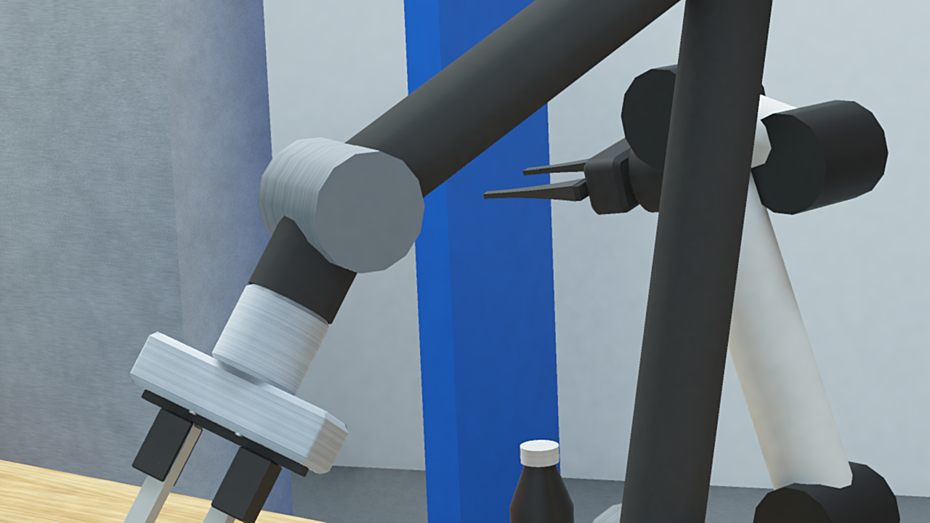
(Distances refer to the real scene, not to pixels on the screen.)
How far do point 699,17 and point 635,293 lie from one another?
378.2cm

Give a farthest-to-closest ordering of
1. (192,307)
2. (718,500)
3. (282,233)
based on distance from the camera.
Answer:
(718,500) > (192,307) > (282,233)

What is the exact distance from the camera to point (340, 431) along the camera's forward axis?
1.411 meters

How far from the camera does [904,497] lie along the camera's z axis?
5186mm

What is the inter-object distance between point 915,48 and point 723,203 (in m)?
3.570

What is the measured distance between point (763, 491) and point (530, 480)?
3556mm

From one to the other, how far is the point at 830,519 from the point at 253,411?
0.510m

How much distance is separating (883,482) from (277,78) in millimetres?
3843

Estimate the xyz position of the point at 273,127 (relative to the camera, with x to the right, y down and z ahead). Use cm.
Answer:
(-45.7, -32.0, 550.5)

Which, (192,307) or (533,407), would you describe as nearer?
(192,307)

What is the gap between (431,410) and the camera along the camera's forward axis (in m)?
4.271

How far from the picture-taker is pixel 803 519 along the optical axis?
1.717 meters

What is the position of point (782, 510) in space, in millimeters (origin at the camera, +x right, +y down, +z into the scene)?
(238, 187, 1728)

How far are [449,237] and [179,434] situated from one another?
9.071 feet

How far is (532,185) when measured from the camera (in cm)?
437.7

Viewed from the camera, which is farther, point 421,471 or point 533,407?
point 421,471

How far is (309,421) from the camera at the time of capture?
1.385 m

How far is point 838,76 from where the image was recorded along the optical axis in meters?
5.063

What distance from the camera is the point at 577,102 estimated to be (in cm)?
525.8

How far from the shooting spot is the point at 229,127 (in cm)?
406.2

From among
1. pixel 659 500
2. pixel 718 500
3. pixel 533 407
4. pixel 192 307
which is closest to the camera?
pixel 659 500

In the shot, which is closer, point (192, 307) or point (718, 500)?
point (192, 307)

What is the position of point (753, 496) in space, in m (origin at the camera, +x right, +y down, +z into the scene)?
(0.657, 0.534, 5.244)
